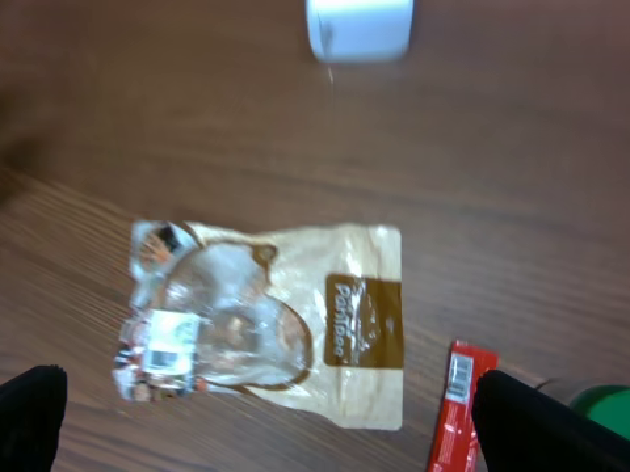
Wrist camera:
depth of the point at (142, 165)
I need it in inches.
16.0 inches
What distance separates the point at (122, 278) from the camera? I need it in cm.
37.8 centimetres
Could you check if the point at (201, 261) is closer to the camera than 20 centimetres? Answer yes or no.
no
